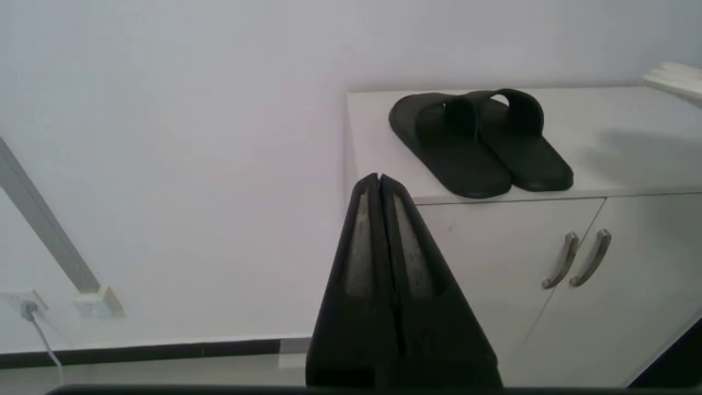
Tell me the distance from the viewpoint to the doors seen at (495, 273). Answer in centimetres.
37.3 cm

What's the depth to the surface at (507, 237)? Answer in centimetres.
33.9 cm

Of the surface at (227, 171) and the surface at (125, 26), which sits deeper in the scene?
the surface at (227, 171)

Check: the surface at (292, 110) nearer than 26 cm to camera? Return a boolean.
false

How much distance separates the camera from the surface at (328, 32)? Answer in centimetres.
45.4 cm

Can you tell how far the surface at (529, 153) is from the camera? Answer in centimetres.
33.5 cm

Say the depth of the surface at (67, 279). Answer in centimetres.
65.2 cm

